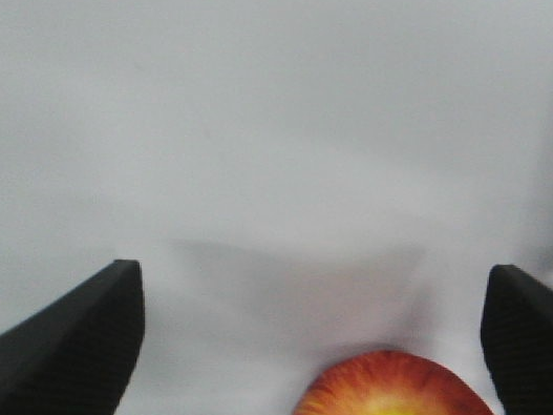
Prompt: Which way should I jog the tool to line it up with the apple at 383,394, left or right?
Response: right

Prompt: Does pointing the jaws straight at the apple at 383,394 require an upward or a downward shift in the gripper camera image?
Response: down

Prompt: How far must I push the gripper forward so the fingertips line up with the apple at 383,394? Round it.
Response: 4cm

